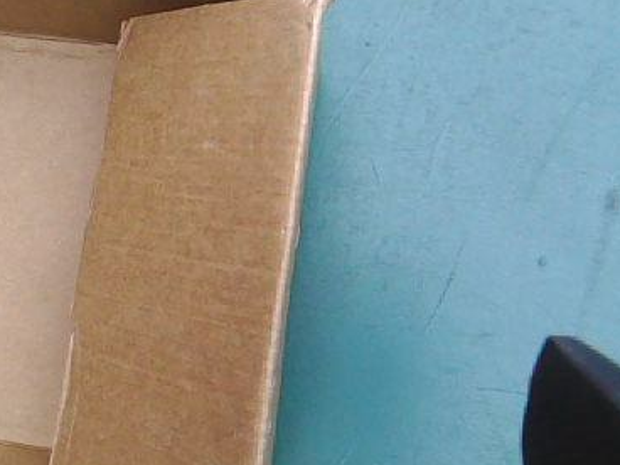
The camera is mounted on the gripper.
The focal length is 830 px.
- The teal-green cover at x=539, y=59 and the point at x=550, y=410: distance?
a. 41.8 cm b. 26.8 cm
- b.
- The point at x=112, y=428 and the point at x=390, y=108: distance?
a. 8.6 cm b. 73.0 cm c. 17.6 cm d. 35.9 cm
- c.
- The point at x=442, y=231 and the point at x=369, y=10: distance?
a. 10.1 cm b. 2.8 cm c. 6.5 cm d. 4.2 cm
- a.
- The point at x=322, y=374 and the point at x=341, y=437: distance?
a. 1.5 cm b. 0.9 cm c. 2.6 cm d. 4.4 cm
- c.
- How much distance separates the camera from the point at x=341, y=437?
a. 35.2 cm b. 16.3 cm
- a.
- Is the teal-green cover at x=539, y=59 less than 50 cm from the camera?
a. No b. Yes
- b.
